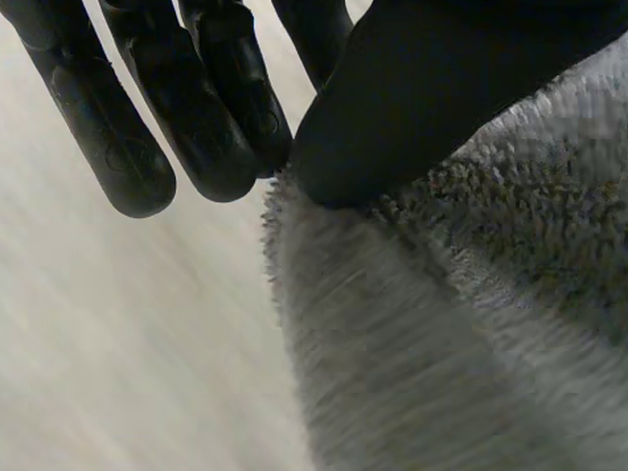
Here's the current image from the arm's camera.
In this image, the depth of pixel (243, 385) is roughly 53.6 cm.
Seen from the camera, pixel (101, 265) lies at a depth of 50.3 cm.
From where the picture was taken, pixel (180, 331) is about 52.1 cm away.
